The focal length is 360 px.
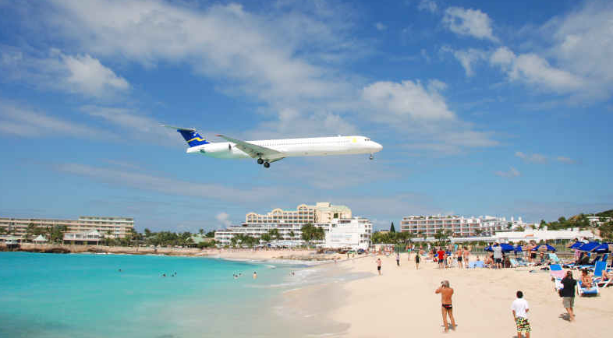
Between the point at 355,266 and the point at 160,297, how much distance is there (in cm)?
2385

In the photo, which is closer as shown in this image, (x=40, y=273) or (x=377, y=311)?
(x=377, y=311)

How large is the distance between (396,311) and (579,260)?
12273 mm

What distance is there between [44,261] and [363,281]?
8115 cm

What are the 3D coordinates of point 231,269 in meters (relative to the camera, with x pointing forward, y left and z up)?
(56.33, 11.63, -15.62)

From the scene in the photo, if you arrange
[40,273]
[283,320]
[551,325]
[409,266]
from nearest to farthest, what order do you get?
[551,325], [283,320], [409,266], [40,273]

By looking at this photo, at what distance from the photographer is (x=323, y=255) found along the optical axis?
7984 centimetres

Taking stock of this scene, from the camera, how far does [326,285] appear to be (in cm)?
2778

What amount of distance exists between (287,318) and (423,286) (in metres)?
6.96

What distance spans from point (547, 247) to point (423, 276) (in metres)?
9.29

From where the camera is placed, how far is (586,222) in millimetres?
77324

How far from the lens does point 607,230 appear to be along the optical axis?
6180 cm

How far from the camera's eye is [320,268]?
168 ft

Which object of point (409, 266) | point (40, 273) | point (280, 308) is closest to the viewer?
point (280, 308)

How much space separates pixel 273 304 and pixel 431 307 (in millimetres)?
10931

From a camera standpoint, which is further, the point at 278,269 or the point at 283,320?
the point at 278,269

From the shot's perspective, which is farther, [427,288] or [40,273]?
[40,273]

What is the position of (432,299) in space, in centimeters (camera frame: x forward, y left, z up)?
(1476, -512, -531)

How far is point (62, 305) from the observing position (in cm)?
2544

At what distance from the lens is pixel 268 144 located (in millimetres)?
33261

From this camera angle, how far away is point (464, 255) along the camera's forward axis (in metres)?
26.0

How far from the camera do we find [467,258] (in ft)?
84.0

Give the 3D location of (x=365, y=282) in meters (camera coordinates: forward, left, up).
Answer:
(25.14, -4.07, -7.84)
